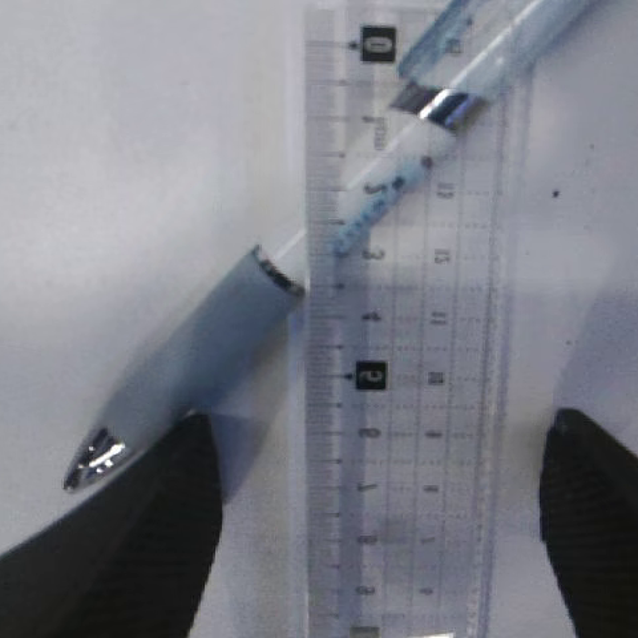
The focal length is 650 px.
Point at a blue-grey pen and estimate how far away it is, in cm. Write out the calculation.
Pixel: (480, 43)
Endpoints: (400, 66), (466, 128)
Span in pixels = √((466 - 400)² + (128 - 66)²) = 91 px
True span ≈ 1.4 cm
Distance = focal length × true span / span in pixels = 650 × 1.4 / 91 = 10.0 cm
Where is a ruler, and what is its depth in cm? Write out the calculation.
Pixel: (403, 411)
Endpoints: (307, 320), (501, 320)
Span in pixels = 501 - 307 = 194 px
True span ≈ 3.5 cm
Distance = focal length × true span / span in pixels = 650 × 3.5 / 194 = 11.7 cm
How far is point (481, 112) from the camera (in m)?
0.103
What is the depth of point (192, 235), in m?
0.111
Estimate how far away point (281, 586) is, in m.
0.129
